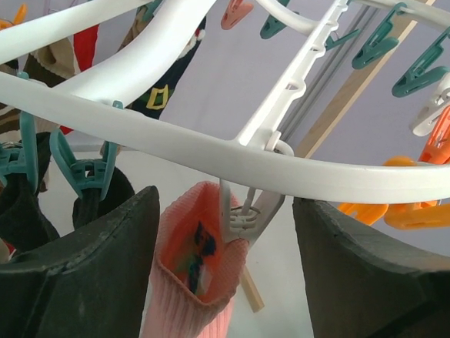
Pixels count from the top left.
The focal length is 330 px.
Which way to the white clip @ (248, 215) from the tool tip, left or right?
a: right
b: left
a

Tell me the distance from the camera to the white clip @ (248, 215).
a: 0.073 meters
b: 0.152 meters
b

